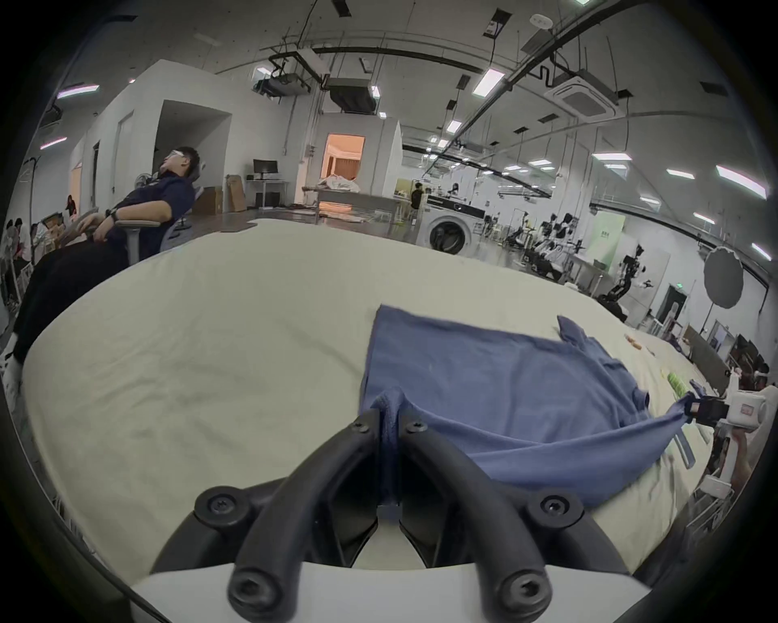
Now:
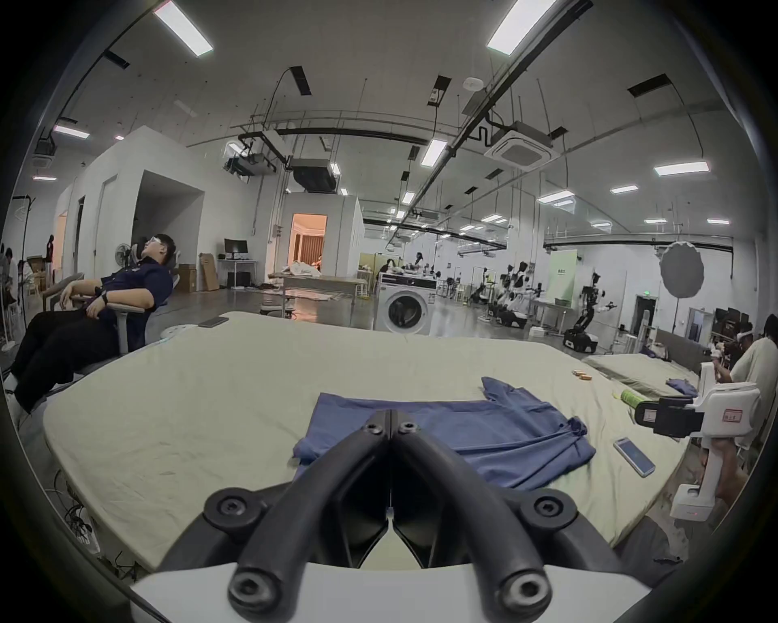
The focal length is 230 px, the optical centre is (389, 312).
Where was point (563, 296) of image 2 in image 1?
[603, 259]
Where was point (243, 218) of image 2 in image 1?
[273, 138]
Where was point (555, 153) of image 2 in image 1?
[620, 111]
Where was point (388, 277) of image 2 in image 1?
[434, 198]
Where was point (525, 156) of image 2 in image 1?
[588, 106]
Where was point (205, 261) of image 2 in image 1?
[232, 182]
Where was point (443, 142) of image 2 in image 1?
[499, 74]
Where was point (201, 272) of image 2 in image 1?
[228, 193]
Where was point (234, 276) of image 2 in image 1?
[263, 196]
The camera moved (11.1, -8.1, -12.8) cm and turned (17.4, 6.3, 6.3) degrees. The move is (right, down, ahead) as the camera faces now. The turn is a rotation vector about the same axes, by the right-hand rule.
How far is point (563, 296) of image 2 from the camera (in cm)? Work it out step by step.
Same point in image 1: (603, 259)
Lens distortion: too large to triangulate
Estimated depth ≈ 449.9 cm
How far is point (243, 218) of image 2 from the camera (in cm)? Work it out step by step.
Same point in image 1: (273, 138)
Lens distortion: too large to triangulate
Estimated depth ≈ 539.1 cm
